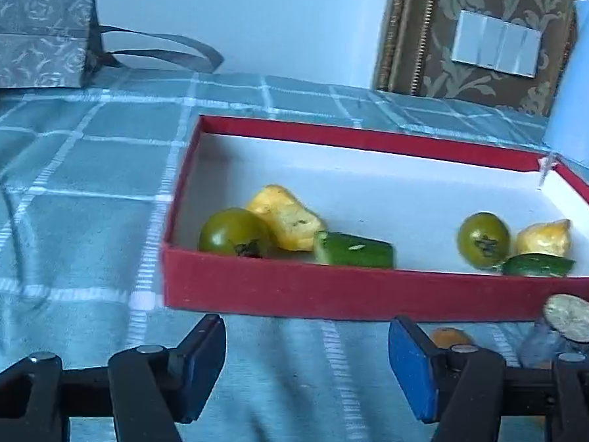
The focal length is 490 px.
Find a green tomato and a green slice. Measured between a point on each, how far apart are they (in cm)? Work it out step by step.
Green tomato: pixel (235, 233), depth ≈ 23.2 cm
Green slice: pixel (353, 250), depth ≈ 22.8 cm
Offset in the image plane ≈ 5.6 cm
Depth offset = 23.2 - 22.8 = 0.4 cm
Total distance = √(offset in the image plane² + depth offset²) = √(5.6² + 0.4²) = 5.6 cm
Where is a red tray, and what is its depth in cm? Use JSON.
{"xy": [413, 289], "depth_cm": 22.3}
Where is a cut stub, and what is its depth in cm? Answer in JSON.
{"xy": [570, 322], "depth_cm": 20.7}
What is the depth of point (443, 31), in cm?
75.2
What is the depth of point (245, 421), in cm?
17.1
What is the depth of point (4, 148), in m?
0.338
